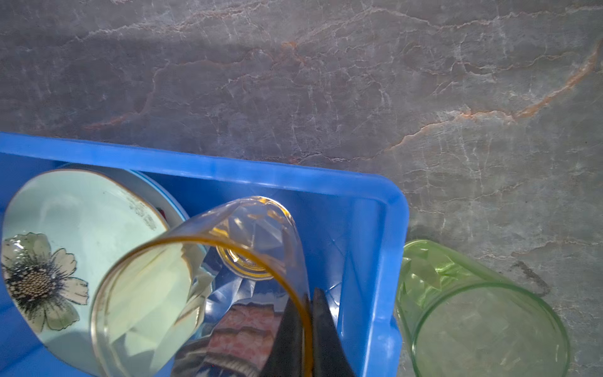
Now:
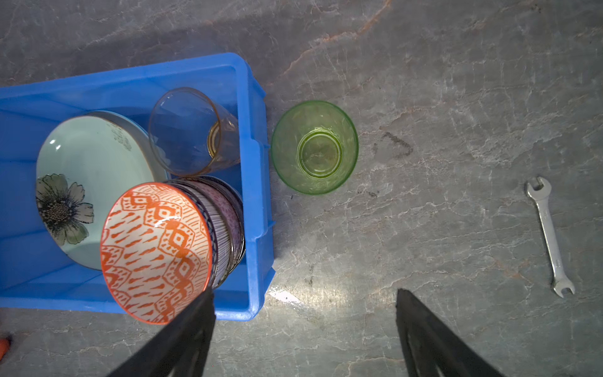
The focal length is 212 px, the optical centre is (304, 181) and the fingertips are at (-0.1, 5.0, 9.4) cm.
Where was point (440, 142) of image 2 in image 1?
[590, 290]
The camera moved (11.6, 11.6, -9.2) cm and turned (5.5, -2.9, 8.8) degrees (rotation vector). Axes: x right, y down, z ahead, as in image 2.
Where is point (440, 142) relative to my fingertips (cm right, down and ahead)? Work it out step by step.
In image 1: (590, 290)
Lens distortion: small
Without the rotation = (590, 290) rotated by (-5.5, 2.9, -8.8) degrees = (655, 274)
Shift in x = 655 − 440 = 215 px
Pixels from centre = 655 − 304 = 351 px
Depth = (focal length × move right − pixels from centre × move ahead) ÷ shift = (212 × 11.6 − 351 × (-9.2)) ÷ 215 = (2459.2 − (-3229.2)) ÷ 215 = 5688.4 ÷ 215 = 26.5 cm
Right of the camera ≈ 16.9 cm
Down from the camera ≈ -4.6 cm
Offset = (right, down, depth) − fingertips = (16.9, -4.6, 26.5) − (-0.1, 5.0, 9.4) = (17.0, -9.6, 17.1) cm
Between the fingers? no
